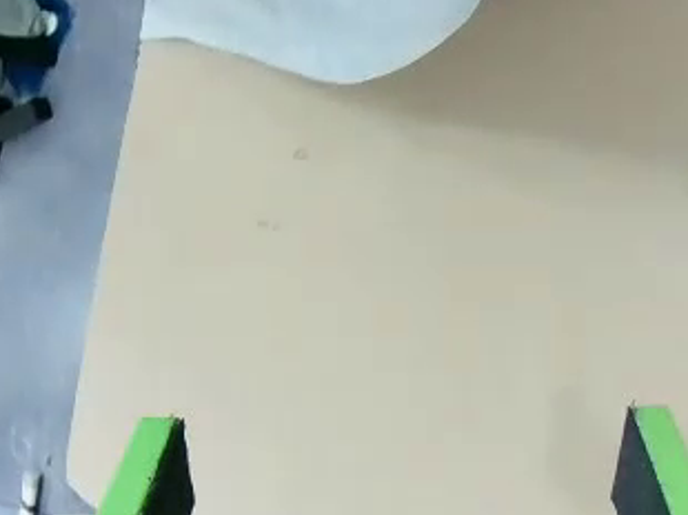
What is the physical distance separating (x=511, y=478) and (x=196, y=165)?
32.3 centimetres

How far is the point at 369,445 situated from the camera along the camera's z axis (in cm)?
52.9

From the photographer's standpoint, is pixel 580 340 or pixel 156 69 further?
pixel 156 69

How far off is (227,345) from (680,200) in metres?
0.339

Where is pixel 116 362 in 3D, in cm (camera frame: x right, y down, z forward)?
(-19.4, 9.3, 66.9)

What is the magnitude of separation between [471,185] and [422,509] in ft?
0.692

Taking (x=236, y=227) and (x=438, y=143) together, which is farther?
(x=236, y=227)

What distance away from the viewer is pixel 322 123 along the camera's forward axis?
0.533 meters

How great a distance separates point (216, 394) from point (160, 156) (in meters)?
0.192

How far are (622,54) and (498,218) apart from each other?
120 mm

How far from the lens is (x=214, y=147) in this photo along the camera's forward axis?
0.589m

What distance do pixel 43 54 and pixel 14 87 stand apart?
6.23 inches

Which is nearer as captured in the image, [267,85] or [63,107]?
[267,85]

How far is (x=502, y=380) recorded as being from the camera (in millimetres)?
474

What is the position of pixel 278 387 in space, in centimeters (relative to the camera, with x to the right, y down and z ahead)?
(-4.6, 9.3, 56.9)

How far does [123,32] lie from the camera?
1.915 metres

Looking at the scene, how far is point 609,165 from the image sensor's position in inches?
16.88

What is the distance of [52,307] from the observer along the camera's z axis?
2121 millimetres

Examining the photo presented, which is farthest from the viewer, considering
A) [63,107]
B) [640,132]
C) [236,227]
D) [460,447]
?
[63,107]

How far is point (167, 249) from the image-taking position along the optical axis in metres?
0.625

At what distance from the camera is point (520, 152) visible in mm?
458

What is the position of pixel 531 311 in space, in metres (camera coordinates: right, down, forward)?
(0.109, 0.033, 0.460)

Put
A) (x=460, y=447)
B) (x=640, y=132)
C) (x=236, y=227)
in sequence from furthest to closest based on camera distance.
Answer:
(x=236, y=227), (x=460, y=447), (x=640, y=132)
